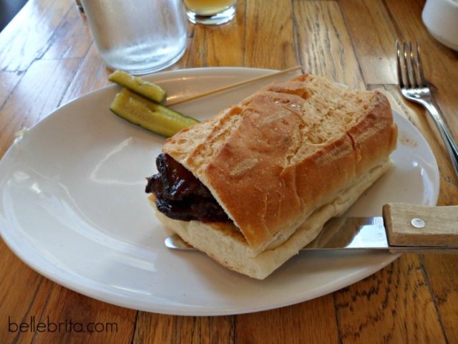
please estimate depth for the bread bottom half
Report lengths in cm.
approximately 24.5 centimeters

From the viewpoint of this shot, is the pickle spear at column 149, row 114 under 50 centimeters away? True or false?
true

Distance of the fork from the lens? Report lengths in cm.
approximately 36.8 centimeters

Is it the case that the wooden skewer is closer to the camera than the sandwich? True or false?
false

What is the depth value of point column 361, row 51? Report lengths in cm.
approximately 42.7 centimeters

